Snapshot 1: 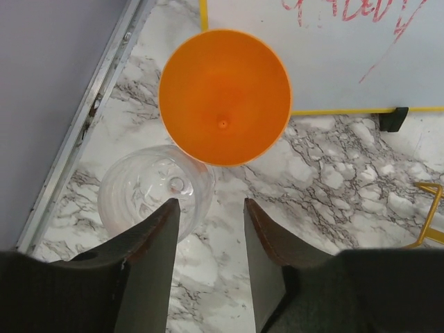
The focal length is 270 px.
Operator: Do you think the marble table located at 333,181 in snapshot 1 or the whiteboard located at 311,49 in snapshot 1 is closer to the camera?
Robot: The whiteboard.
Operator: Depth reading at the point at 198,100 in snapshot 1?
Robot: Approx. 8.8 in.
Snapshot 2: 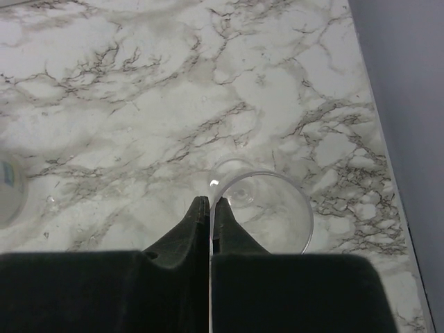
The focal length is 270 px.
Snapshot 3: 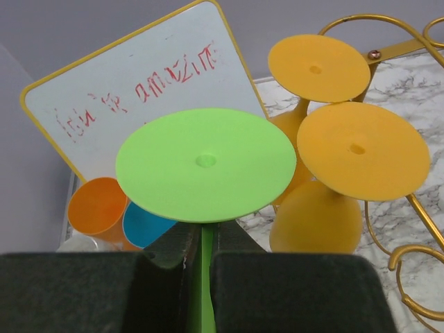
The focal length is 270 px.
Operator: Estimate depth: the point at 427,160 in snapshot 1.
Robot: Approx. 13.2 in.
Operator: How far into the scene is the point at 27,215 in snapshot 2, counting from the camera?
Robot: Approx. 13.2 in.
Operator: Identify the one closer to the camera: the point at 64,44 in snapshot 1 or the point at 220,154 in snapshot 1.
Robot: The point at 220,154 in snapshot 1.
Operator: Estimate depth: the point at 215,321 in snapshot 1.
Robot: Approx. 13.2 in.
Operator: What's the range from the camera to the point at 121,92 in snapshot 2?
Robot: Approx. 13.6 in.
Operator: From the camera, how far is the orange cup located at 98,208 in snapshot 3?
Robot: Approx. 16.1 in.
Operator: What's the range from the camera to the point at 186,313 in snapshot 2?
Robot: Approx. 2.4 in.
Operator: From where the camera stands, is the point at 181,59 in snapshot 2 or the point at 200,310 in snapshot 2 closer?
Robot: The point at 200,310 in snapshot 2.
